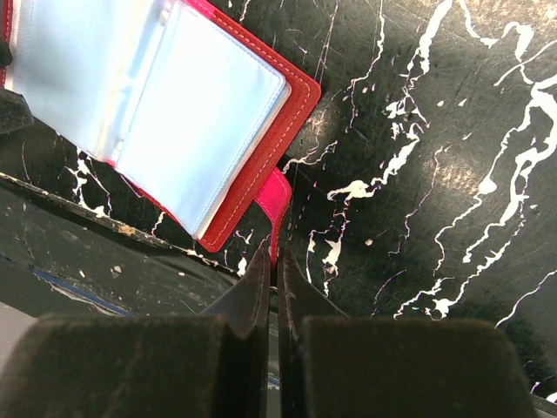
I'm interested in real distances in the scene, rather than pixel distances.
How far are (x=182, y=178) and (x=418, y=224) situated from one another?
0.120m

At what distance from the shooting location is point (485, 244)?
6.38 inches

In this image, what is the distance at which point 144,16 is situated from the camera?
150mm

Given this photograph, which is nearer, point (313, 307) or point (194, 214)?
point (313, 307)

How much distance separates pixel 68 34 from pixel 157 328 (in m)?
0.186

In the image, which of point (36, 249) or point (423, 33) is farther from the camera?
point (36, 249)

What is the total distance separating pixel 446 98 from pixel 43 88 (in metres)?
0.199

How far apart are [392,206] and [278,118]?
69mm

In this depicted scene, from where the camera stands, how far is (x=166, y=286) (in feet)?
0.783

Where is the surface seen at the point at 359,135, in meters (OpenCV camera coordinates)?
(0.037, -0.035, 0.156)

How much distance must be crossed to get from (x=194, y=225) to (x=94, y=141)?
71 mm

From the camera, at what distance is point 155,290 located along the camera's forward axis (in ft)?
0.798

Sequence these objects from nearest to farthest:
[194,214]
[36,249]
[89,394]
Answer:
[89,394], [194,214], [36,249]

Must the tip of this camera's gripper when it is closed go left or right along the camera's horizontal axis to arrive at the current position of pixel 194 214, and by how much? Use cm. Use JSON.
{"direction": "left", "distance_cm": 4.2}

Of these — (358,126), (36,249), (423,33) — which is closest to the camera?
(423,33)

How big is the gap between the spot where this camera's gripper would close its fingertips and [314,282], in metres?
0.058

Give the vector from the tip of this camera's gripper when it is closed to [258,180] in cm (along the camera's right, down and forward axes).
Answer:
(-0.9, -3.5, 1.5)

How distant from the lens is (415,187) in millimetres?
159

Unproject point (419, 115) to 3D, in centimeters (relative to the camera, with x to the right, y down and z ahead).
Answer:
(6.0, -4.2, 14.6)

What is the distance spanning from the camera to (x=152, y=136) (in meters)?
0.171

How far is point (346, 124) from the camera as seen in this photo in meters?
0.155

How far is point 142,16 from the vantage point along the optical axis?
15.0cm

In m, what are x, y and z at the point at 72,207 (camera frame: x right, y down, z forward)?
(-0.142, -0.003, 0.232)

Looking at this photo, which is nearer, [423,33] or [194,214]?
[423,33]

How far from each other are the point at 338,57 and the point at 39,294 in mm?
291

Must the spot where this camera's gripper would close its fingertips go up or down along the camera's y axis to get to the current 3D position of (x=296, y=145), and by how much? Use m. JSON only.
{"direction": "up", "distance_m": 0.052}

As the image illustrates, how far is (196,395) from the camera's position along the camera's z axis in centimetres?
2.9
